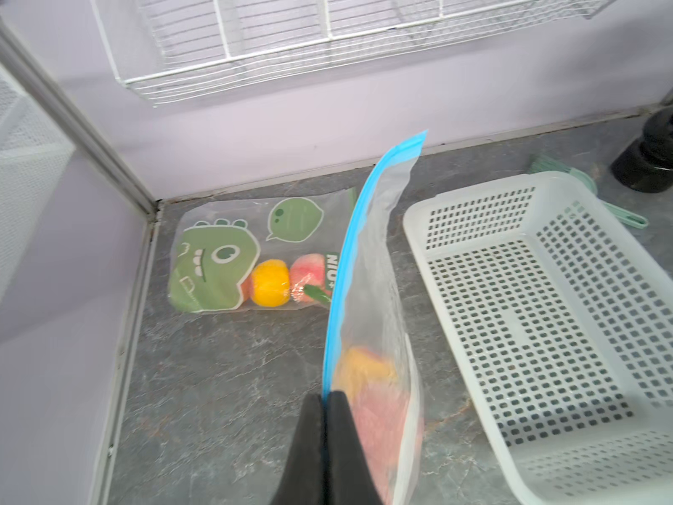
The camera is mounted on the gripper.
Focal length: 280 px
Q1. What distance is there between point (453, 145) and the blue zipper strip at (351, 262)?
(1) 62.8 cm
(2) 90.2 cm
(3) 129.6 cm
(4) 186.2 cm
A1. 1

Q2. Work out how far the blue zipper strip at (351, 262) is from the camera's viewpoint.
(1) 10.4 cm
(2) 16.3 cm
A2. 1

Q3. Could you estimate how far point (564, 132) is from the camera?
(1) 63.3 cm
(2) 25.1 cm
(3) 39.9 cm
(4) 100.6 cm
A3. 1

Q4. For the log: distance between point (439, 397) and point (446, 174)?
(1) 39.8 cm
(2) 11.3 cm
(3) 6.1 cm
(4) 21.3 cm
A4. 1

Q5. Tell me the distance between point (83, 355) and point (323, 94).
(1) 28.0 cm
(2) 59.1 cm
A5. 2

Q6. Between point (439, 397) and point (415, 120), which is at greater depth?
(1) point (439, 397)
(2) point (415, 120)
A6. 2

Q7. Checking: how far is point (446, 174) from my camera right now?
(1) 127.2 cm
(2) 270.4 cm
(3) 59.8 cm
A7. 3

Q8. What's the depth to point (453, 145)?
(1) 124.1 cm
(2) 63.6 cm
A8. 2

